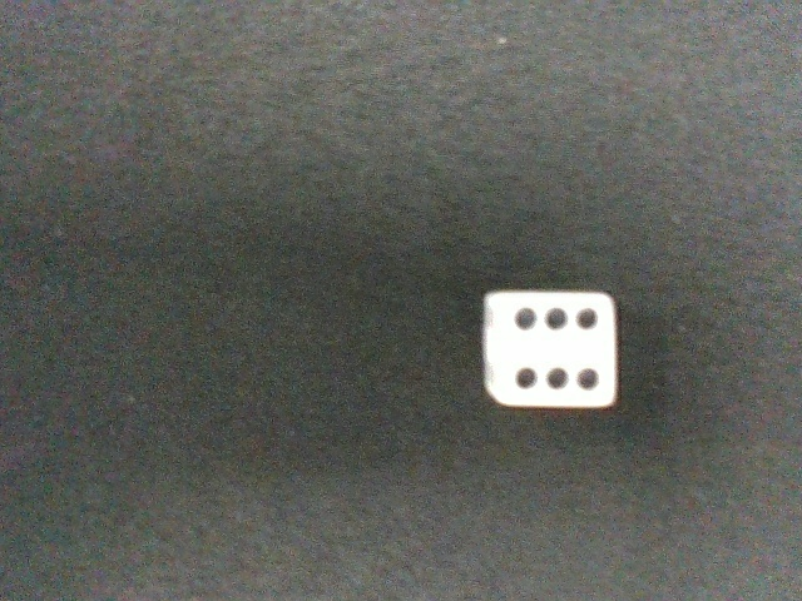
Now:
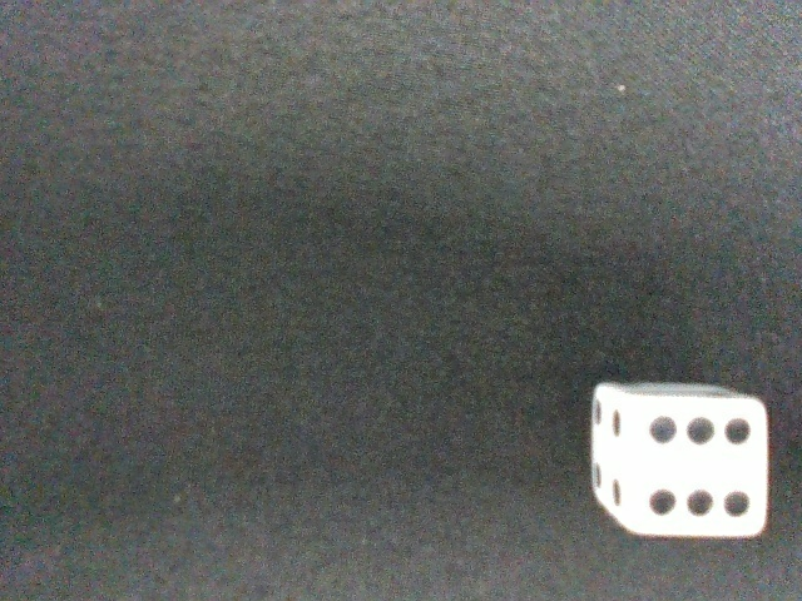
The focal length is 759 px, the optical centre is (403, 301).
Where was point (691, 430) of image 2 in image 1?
[548, 318]
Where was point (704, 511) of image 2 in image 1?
[561, 385]
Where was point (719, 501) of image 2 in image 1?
[573, 377]
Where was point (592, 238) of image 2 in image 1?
[481, 170]
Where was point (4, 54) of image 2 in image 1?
out of view
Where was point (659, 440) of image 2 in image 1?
[522, 327]
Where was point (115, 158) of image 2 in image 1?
[69, 110]
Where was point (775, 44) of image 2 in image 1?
out of view
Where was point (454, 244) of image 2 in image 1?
[363, 178]
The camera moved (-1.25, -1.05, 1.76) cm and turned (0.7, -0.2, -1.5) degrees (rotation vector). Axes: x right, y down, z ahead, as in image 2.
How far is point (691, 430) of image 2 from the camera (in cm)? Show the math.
Match in image 1: (548, 318)
Lens distortion: small
Corrected for the turn = (548, 318) rotated by (-0.7, 0.2, 1.5) degrees = (550, 331)
Shift in x = 550 - 691 = -141 px
Pixels from centre = 550 - 403 = 147 px
Depth = (focal length * move right - pixels from centre * move ahead) / shift = (759 * (-1.25) - 147 * 1.76) / (-141) = (-948.75 - 258.72) / (-141) = -1207.47 / (-141) = 8.6 cm
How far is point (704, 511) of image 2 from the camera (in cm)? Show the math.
Match in image 1: (561, 385)
Lens distortion: small
Corrected for the turn = (561, 385) rotated by (-0.7, 0.2, 1.5) degrees = (562, 399)
Shift in x = 562 - 704 = -142 px
Pixels from centre = 562 - 403 = 159 px
Depth = (focal length * move right - pixels from centre * move ahead) / shift = (759 * (-1.25) - 159 * 1.76) / (-142) = (-948.75 - 279.84) / (-142) = -1228.59 / (-142) = 8.7 cm
